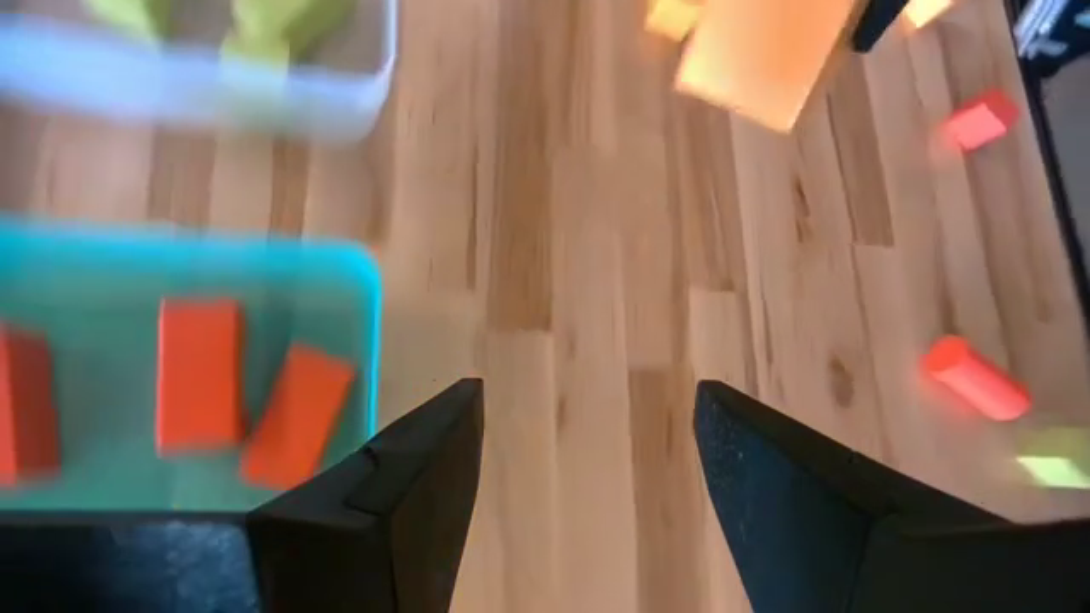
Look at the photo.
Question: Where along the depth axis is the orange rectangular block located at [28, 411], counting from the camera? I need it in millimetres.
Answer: approximately 215 millimetres

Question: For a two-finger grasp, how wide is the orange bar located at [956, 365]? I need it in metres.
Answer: approximately 0.028 metres

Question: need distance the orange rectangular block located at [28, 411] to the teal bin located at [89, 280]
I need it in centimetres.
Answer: approximately 6.2 centimetres

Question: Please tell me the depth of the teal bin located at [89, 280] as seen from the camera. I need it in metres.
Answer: approximately 0.245 metres

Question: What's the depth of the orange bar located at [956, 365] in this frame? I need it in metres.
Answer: approximately 0.361 metres

